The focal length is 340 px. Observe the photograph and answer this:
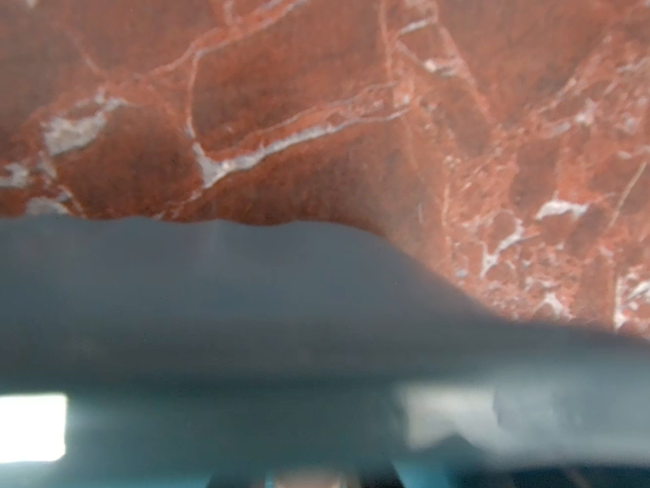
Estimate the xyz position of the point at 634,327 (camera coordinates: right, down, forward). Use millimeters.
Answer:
(100, 25, 118)

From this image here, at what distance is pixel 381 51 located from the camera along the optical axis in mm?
73

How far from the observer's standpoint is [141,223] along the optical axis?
0.074 metres

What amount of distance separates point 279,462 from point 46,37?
0.095 metres

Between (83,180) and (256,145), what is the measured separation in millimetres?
38

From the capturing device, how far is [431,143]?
0.271ft

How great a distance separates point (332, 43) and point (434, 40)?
23 millimetres

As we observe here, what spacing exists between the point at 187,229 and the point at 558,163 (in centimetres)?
9.6

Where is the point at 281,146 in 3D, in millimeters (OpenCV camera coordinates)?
(-10, -21, 75)

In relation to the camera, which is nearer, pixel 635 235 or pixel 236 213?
pixel 236 213

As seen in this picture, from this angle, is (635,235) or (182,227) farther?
(635,235)

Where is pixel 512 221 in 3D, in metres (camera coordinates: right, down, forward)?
(0.050, -0.006, 0.095)

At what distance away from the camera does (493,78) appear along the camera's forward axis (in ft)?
0.264

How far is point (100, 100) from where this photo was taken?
0.065m

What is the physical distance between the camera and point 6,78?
6.0 centimetres

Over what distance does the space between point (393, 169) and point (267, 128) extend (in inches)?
1.24

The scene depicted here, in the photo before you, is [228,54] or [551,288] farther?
[551,288]

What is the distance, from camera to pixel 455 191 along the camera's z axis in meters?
0.088

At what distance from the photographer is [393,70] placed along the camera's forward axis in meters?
0.075

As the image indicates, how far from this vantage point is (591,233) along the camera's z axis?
101 millimetres

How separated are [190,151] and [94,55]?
0.078 ft
